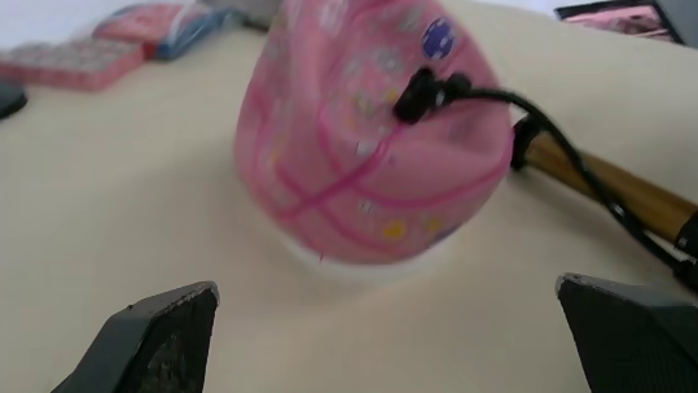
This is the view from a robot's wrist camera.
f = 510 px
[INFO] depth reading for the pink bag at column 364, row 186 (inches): 8.1
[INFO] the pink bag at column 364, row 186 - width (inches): 4.9
